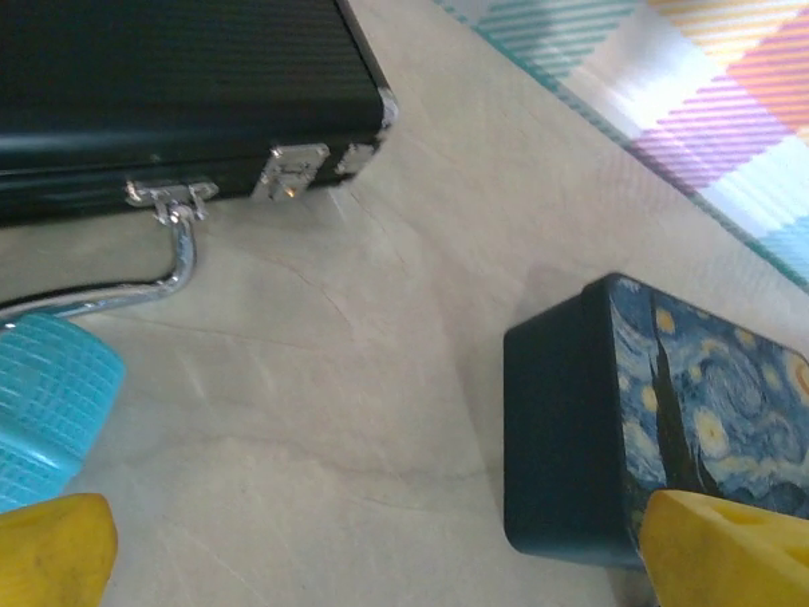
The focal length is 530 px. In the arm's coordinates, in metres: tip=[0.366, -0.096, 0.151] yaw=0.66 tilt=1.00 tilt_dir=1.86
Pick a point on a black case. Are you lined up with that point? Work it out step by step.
Black case: pixel (153, 81)
Where the gripper would land, going straight down: (204, 550)
Offset right in the image: about -0.052 m
Offset up in the image: about 0.147 m
Image right, in the arm's axes = (cos(yaw), sin(yaw)) = (cos(0.66), sin(0.66)) = (0.790, 0.613)
Image up, in the arm's axes = (-sin(yaw), cos(yaw)) = (-0.613, 0.790)
Move = offset right * image right + offset up * image up = -0.052 * (0.790, 0.613) + 0.147 * (-0.613, 0.790) = (-0.131, 0.084) m
New position = tip + move = (0.366, -0.096) + (-0.131, 0.084) = (0.235, -0.012) m
Length of the move = sqrt((-0.131)^2 + 0.084^2) = 0.156 m
Lined up (within 0.02 m)? 0.156 >= 0.02, so no
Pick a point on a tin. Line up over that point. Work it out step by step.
Tin: pixel (568, 441)
Where the gripper would land, going straight down: (204, 550)
Offset right in the image: about 0.144 m
Offset up in the image: about 0.045 m
Image right, in the arm's axes = (cos(yaw), sin(yaw)) = (cos(0.66), sin(0.66)) = (0.790, 0.613)
Image up, in the arm's axes = (-sin(yaw), cos(yaw)) = (-0.613, 0.790)
Move = offset right * image right + offset up * image up = 0.144 * (0.790, 0.613) + 0.045 * (-0.613, 0.790) = (0.086, 0.124) m
New position = tip + move = (0.366, -0.096) + (0.086, 0.124) = (0.452, 0.028) m
Length of the move = sqrt(0.086^2 + 0.124^2) = 0.151 m
Lined up to begin with (within 0.02 m)? 0.151 >= 0.02, so no
